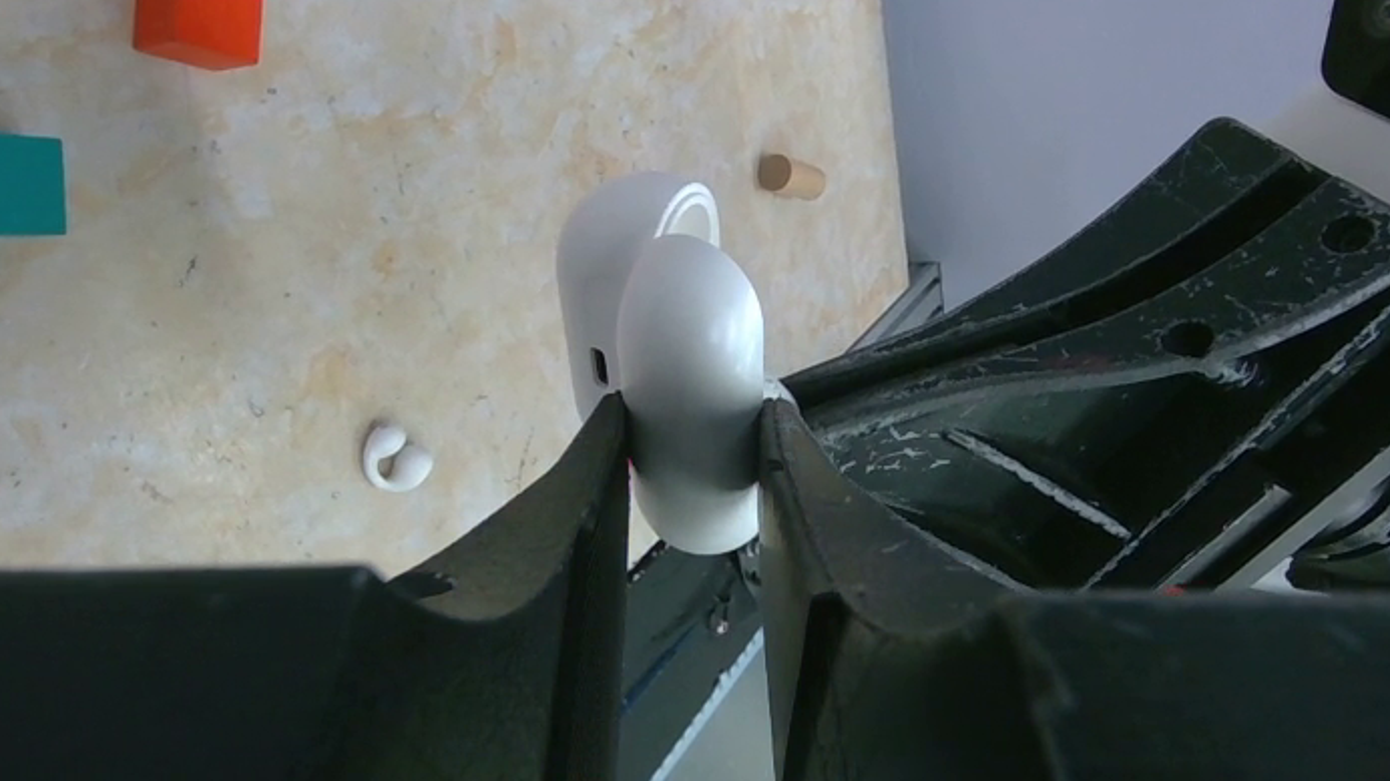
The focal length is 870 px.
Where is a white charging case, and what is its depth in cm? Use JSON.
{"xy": [687, 348], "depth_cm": 12.7}
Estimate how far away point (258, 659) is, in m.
0.031
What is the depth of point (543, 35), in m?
0.397
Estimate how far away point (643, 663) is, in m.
0.477
